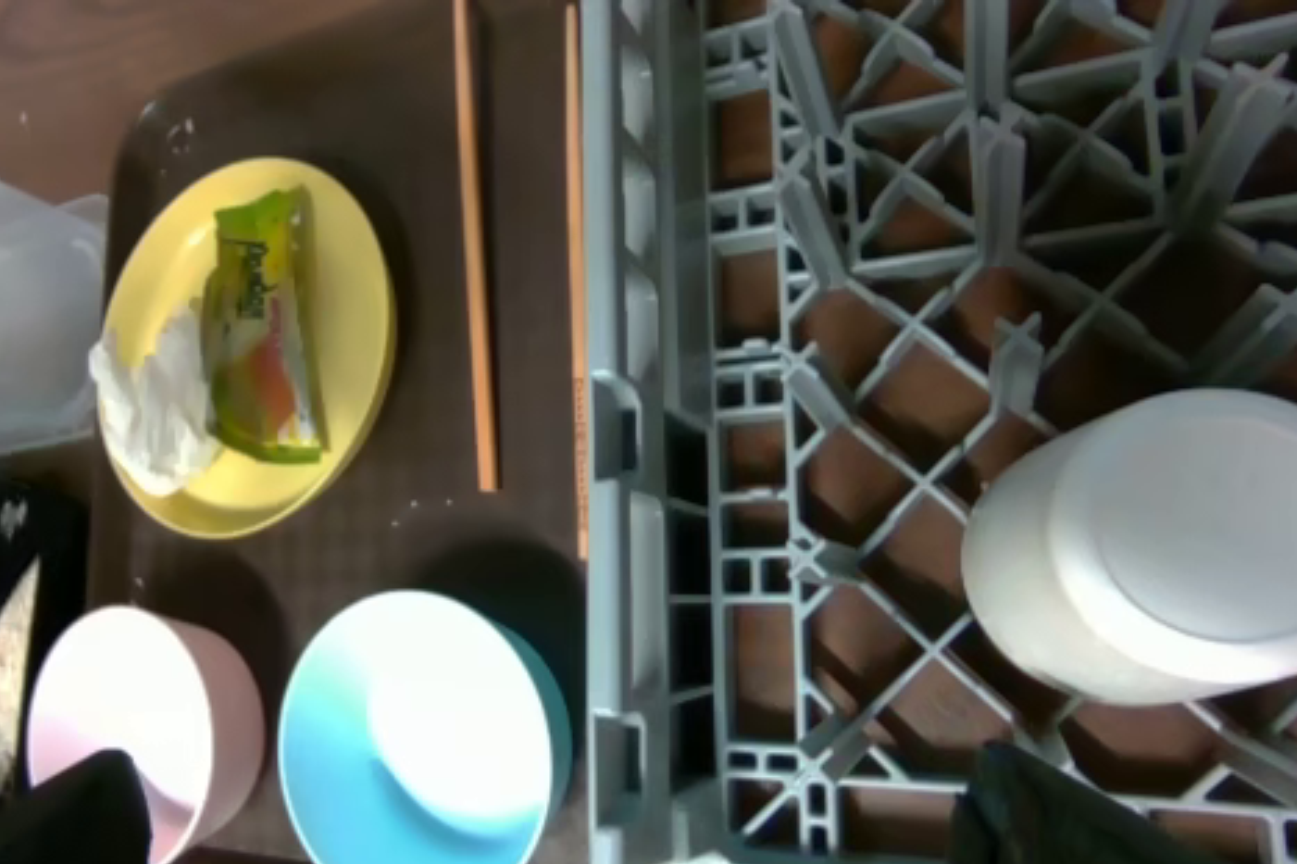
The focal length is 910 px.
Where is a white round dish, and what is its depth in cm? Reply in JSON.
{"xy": [1212, 543], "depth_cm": 16.9}
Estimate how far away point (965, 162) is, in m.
0.30
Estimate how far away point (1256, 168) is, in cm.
26.5
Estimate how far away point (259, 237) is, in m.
0.43
